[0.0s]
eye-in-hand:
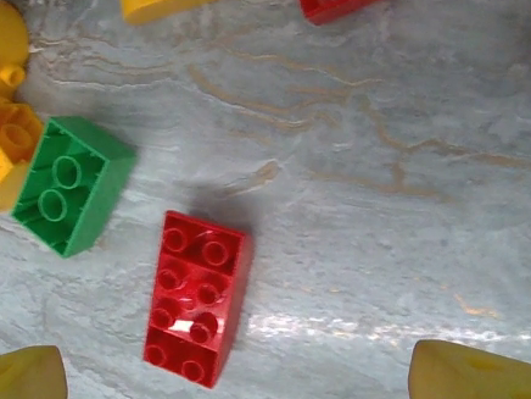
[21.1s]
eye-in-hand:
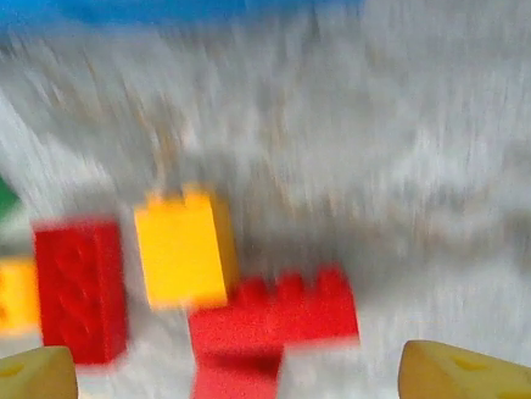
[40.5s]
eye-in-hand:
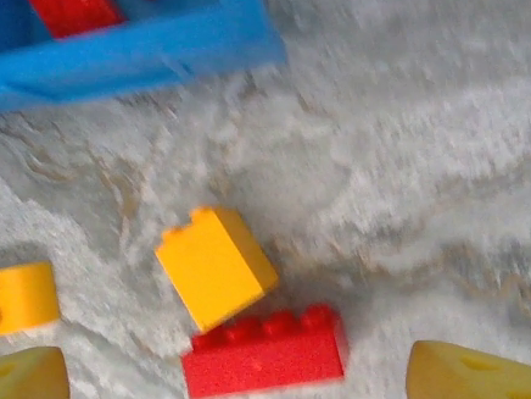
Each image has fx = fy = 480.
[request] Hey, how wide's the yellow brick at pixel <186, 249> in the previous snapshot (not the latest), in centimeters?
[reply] 4.0
